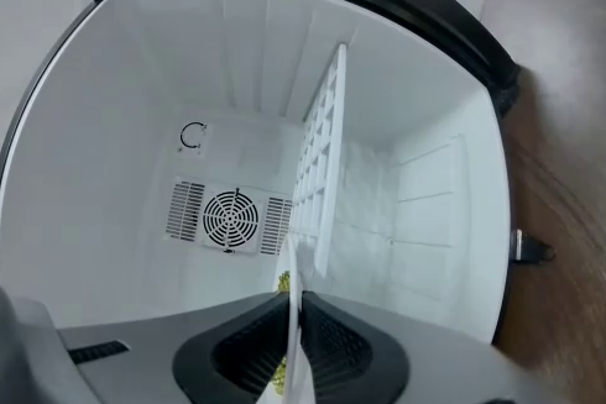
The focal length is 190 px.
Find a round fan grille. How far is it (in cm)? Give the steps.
Location: (229, 215)
Endpoints: (205, 231), (255, 206)
Size in the image = sqrt((255 - 205)^2 + (231 - 206)^2) = 56 px
Actual size ≈ 8.3 cm
Distance = focal length * actual size / size in the image = 190 * 8.3 / 56 = 28.2 cm
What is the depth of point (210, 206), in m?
0.263
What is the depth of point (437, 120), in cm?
20.9
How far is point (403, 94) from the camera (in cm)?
19.2
